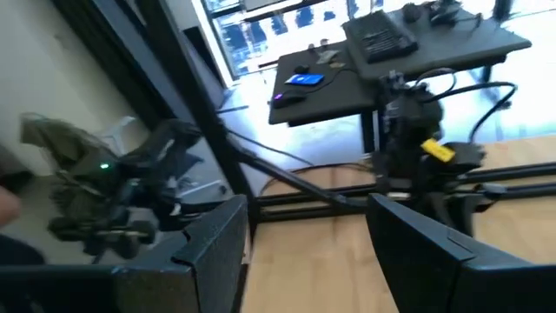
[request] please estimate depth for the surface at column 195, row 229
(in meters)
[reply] 0.074
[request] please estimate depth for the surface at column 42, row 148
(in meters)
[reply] 1.373
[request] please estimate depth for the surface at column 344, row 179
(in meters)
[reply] 0.745
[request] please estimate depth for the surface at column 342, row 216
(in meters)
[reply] 0.662
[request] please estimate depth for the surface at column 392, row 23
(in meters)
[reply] 1.007
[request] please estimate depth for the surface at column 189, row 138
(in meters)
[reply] 0.880
